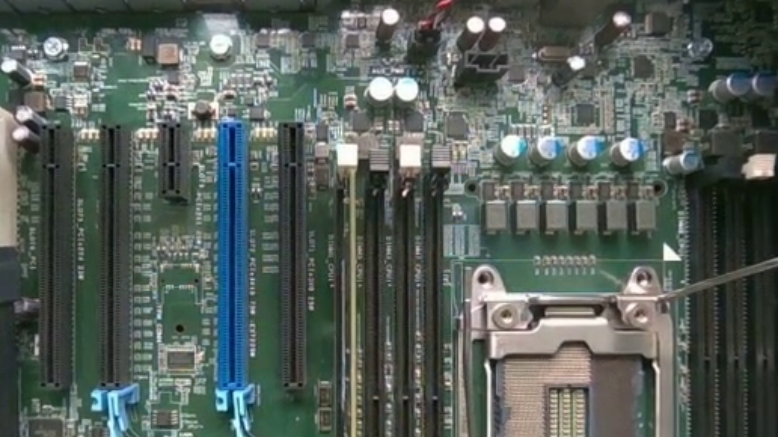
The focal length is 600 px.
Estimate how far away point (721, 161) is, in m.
0.19
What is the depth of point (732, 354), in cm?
20.3
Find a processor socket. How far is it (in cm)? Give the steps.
Location: (576, 431)
Edges: (477, 412), (674, 403)
Size in pixels = sqrt((674 - 477)^2 + (412 - 403)^2) = 197 px
Real size ≈ 7.0 cm
Depth = focal length * real size / size in pixels = 600 * 7.0 / 197 = 21.3 cm
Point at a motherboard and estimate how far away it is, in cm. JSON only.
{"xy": [330, 250], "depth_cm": 20.8}
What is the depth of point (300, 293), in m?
0.20
